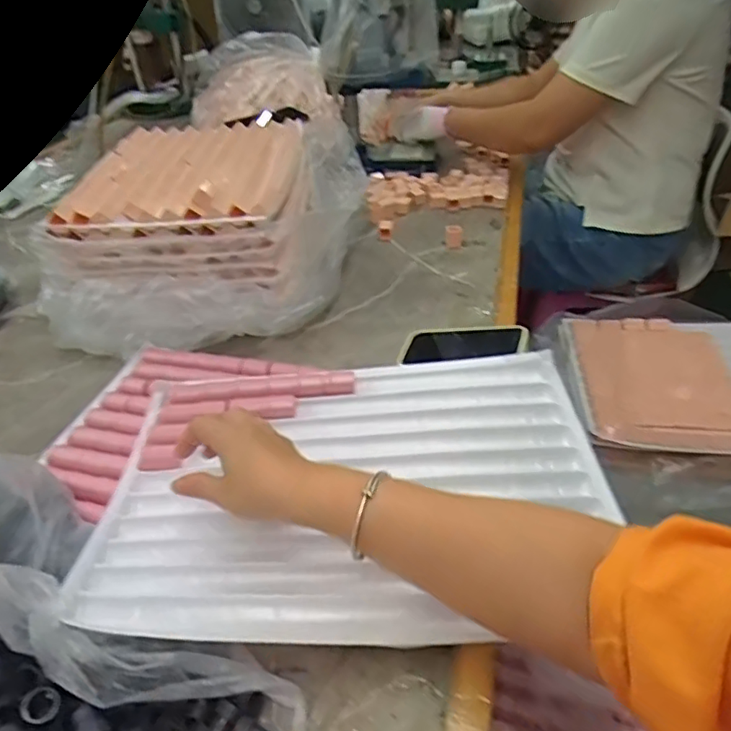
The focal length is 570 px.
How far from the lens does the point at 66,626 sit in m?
0.382

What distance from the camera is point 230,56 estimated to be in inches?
65.63

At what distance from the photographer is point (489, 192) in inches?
43.28

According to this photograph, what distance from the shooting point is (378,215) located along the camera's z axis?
41.70 inches

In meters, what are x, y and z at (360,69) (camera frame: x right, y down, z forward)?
(-0.011, -0.607, 1.177)

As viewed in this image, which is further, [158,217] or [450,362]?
[158,217]

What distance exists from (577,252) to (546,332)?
0.215 metres

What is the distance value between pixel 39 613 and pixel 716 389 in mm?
940

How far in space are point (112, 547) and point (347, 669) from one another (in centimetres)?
21.2

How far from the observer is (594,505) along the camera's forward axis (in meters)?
0.508

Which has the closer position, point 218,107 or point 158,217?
point 158,217

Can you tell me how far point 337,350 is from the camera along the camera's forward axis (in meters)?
0.778

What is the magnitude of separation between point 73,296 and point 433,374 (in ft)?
1.544

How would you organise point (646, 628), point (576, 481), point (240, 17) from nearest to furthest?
point (646, 628) → point (576, 481) → point (240, 17)

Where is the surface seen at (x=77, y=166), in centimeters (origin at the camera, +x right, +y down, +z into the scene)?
(-72.6, -50.1, 144.7)

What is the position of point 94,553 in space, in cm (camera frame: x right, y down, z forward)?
(-21.8, 15.1, 46.1)

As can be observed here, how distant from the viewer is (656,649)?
26.9cm

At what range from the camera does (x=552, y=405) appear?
60.1 centimetres

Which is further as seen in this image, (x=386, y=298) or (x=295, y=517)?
(x=386, y=298)

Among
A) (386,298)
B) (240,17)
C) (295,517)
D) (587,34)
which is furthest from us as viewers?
(240,17)

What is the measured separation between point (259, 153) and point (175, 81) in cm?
113.8

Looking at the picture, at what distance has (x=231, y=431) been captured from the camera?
439 mm

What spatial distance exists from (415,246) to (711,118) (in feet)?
2.018
